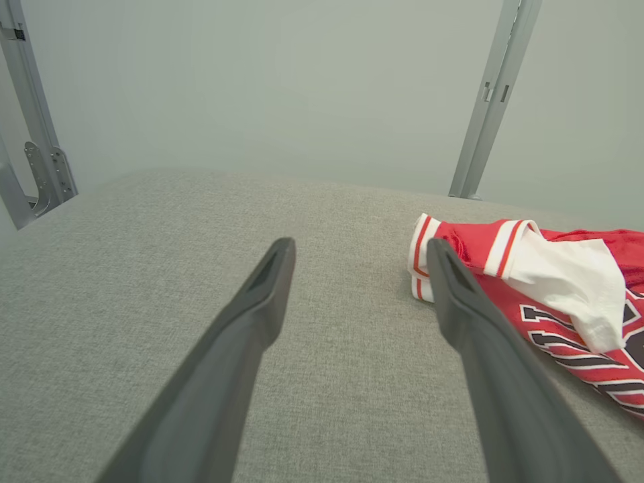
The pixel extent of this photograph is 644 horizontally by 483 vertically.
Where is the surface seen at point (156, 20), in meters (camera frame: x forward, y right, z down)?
(0.582, -0.294, -0.393)

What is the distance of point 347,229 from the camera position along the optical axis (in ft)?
1.115

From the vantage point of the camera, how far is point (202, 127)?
2.283 feet

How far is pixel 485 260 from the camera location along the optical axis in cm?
21.6

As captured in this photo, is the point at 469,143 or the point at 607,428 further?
the point at 469,143

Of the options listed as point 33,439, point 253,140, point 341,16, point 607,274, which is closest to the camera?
point 33,439

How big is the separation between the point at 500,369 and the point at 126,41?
2.552ft

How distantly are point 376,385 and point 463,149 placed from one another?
615 millimetres

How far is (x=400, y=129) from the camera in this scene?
2.195 feet

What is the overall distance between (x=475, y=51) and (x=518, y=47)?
3.00 inches

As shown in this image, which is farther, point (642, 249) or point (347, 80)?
point (347, 80)

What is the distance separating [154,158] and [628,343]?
833 millimetres

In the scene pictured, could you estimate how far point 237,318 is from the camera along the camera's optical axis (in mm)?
80

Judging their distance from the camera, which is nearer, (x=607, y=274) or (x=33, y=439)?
(x=33, y=439)

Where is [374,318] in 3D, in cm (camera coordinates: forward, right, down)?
(24.3, 4.0, 5.8)

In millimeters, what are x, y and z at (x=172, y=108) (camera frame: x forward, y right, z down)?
(677, -301, -270)

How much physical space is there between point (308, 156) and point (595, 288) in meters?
0.595

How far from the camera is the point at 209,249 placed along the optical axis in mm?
298

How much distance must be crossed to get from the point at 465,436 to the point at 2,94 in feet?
3.184

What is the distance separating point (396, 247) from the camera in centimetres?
31.9

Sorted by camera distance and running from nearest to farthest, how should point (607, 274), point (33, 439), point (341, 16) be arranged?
point (33, 439) → point (607, 274) → point (341, 16)

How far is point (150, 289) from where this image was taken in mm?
256

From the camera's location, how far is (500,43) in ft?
1.806
